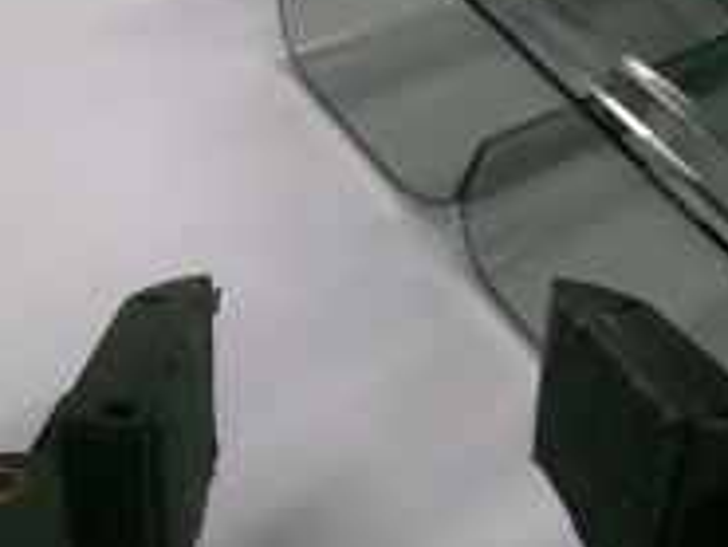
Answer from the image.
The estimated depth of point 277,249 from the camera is 6.2 inches.
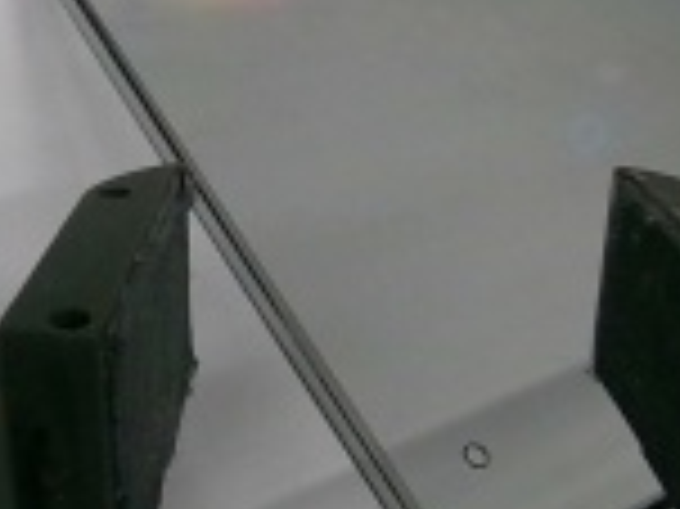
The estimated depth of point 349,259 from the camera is 6.1 inches.
